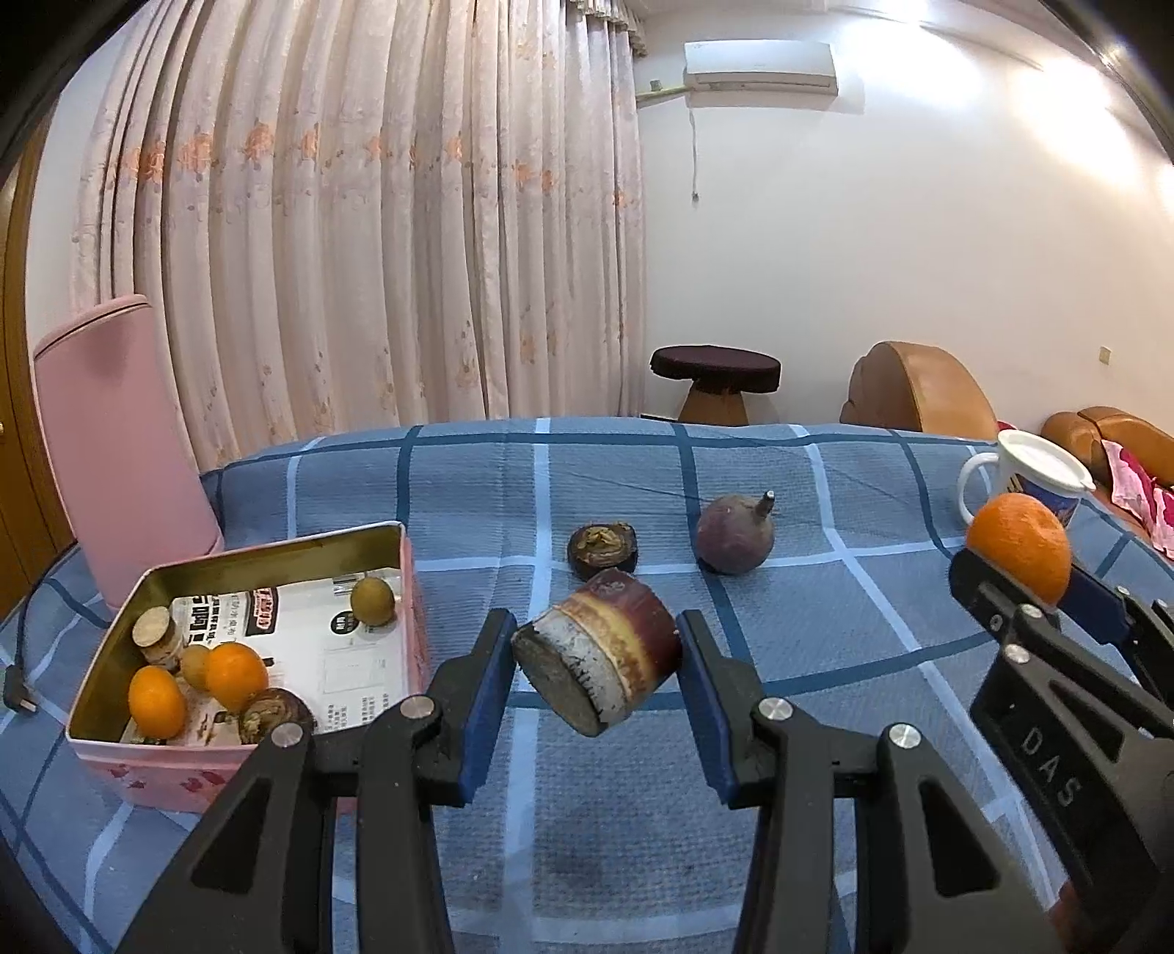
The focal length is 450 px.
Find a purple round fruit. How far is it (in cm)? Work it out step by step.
Pixel: (736, 534)
Edge pixels: (733, 495), (735, 576)
Size in pixels = √((735 - 733)² + (576 - 495)²) = 81 px
Actual size ≈ 5.0 cm
Distance = focal length · actual size / size in pixels = 450 · 5.0 / 81 = 27.8 cm
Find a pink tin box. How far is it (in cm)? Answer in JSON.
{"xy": [241, 566], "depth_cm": 21.8}
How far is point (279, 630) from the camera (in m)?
0.216
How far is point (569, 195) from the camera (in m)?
1.617
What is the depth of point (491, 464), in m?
0.317
